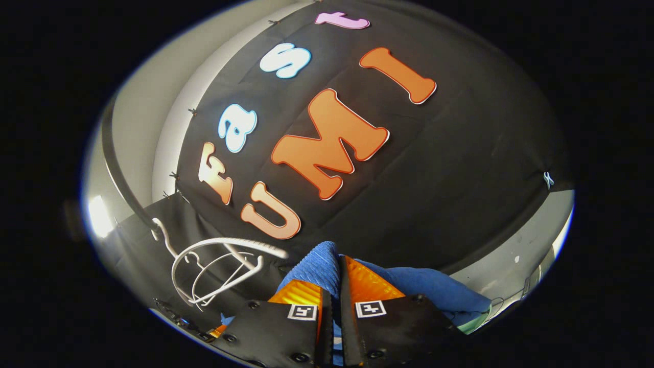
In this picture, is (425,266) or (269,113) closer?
(269,113)

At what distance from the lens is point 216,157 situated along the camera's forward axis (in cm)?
69.5

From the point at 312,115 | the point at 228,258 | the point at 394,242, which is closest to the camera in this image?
the point at 312,115

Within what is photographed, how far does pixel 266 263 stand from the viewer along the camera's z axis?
31.61 inches

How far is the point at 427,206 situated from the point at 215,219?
1.104m

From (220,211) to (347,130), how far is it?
82.5 centimetres

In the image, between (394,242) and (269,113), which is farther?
(394,242)

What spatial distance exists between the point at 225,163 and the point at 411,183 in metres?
0.838

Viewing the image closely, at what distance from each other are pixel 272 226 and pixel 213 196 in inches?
16.65

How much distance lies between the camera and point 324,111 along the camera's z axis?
20.94 inches

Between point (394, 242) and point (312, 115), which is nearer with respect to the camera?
point (312, 115)

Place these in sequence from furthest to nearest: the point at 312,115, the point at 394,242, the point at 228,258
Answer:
the point at 228,258
the point at 394,242
the point at 312,115

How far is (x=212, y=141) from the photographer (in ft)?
2.220

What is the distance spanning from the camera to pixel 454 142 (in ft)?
1.508

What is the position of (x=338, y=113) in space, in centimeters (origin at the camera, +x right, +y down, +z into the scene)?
(3.7, -29.8, 52.5)

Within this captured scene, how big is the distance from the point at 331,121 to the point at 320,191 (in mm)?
300

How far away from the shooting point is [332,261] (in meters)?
0.112

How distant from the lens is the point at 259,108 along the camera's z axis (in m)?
0.578

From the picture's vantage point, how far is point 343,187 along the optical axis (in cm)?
61.1

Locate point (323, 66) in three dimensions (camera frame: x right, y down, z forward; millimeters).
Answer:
(-19, -534, 471)

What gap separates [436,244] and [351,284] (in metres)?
0.795

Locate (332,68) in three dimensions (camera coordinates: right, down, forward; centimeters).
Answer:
(1.9, -51.7, 46.7)

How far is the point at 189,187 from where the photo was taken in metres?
0.785
